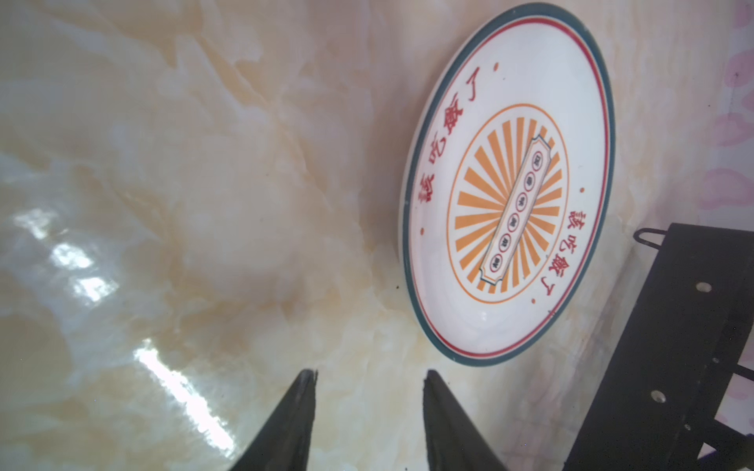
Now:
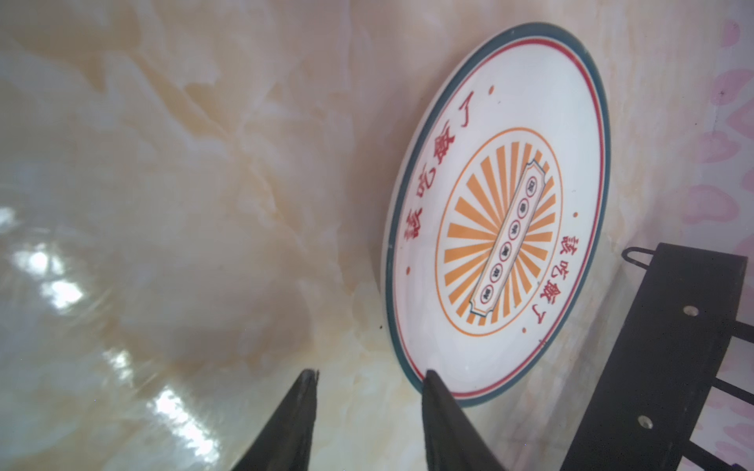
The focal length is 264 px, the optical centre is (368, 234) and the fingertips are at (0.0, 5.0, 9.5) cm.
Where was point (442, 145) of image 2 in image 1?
[451, 116]
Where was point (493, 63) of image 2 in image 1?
[496, 40]
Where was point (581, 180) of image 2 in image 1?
[586, 156]
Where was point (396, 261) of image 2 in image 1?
[411, 221]
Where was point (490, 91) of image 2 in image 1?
[495, 68]
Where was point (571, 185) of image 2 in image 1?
[577, 160]
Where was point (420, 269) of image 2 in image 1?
[433, 233]
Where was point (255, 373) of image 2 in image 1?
[289, 318]
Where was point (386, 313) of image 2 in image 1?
[404, 271]
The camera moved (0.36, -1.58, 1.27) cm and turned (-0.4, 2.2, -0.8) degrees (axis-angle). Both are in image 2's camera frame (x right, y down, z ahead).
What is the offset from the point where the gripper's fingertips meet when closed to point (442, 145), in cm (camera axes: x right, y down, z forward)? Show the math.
Same point in image 1: (451, 116)
Lens distortion: small, but non-square pixels can throw off triangulation
Depth by eye ≈ 10.8 cm
Right of the camera ≈ 3.1 cm
Down from the camera ≈ -3.4 cm
Offset = (right, down, depth) - fingertips = (3.1, -3.4, 10.8) - (0.0, 5.0, 9.5) = (3.1, -8.4, 1.3) cm
Between the fingers? no
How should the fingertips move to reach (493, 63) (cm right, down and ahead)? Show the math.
Same point in image 1: (496, 40)
Lens distortion: small, but non-square pixels can throw off triangulation
Depth by eye ≈ 10.8 cm
Right of the camera ≈ 5.1 cm
Down from the camera ≈ -6.6 cm
Offset = (right, down, depth) - fingertips = (5.1, -6.6, 10.8) - (0.0, 5.0, 9.5) = (5.1, -11.6, 1.3) cm
Between the fingers? no
